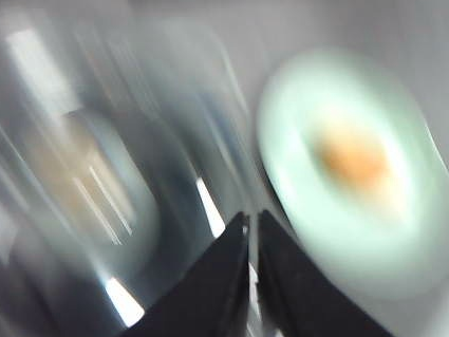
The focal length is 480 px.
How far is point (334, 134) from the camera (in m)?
0.564
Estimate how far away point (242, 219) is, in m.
0.125
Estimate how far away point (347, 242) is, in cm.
50.7
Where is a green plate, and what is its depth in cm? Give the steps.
Pixel: (374, 255)
Edge pixels: (305, 54), (411, 295)
Apparent size = √((411 - 305)² + (295 - 54)²) = 263 px
Actual size ≈ 30.0 cm
Distance = focal length · actual size / apparent size = 480 · 30.0 / 263 = 54.8 cm
